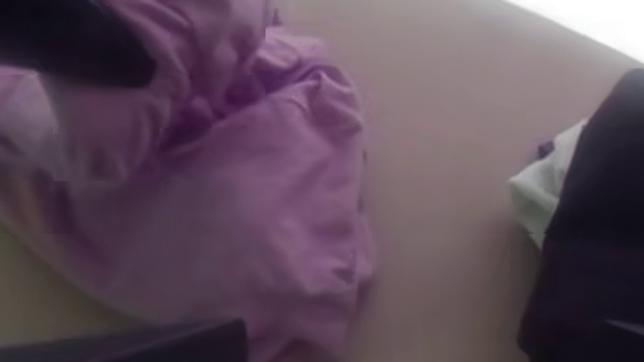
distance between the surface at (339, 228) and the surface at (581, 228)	0.116 metres
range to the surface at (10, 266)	0.285 metres
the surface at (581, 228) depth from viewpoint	0.234 metres
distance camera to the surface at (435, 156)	0.330 metres
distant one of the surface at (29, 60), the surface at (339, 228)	The surface at (339, 228)
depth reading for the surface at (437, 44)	0.378 metres
